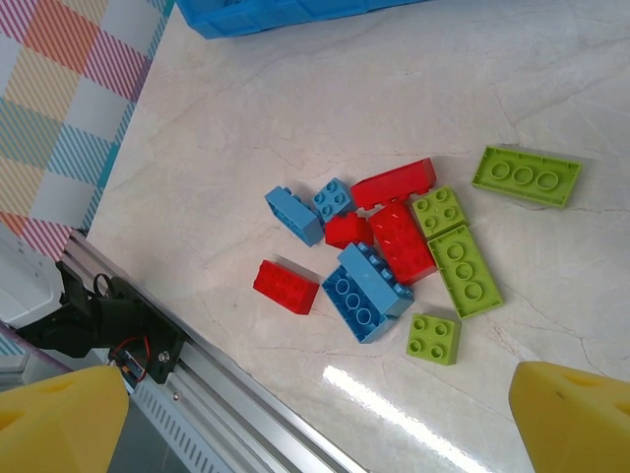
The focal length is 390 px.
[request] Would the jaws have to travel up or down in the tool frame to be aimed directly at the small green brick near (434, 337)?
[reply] down
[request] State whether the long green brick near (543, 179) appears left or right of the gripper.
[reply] right
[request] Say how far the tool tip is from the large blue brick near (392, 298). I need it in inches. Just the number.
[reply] 8.1
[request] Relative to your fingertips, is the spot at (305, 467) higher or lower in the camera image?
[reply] Lower.
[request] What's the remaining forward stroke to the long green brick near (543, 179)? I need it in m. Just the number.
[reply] 0.187
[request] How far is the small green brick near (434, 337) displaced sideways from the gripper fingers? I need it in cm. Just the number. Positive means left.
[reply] -8.7
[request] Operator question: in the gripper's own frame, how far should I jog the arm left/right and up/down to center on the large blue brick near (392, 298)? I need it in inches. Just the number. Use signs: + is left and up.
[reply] (-2.3, -3.8)
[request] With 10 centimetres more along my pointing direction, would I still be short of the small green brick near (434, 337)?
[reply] Yes.
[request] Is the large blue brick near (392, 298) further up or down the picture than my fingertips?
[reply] Up.
